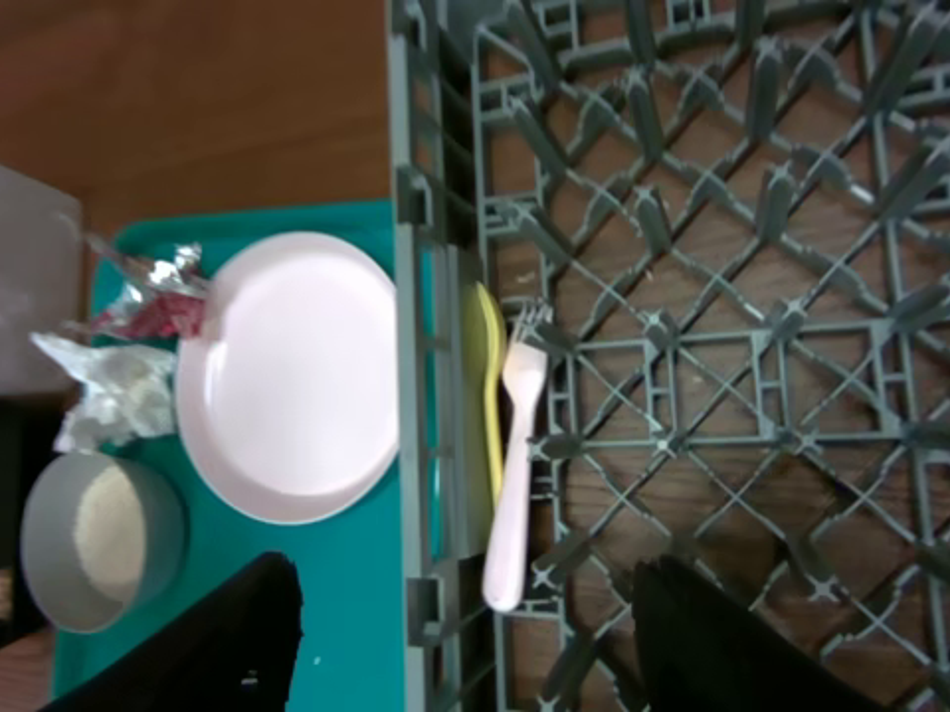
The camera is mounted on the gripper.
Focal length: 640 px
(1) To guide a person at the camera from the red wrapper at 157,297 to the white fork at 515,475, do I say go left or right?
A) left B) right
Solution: B) right
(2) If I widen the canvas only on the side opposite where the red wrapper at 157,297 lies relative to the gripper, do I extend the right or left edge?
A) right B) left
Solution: A) right
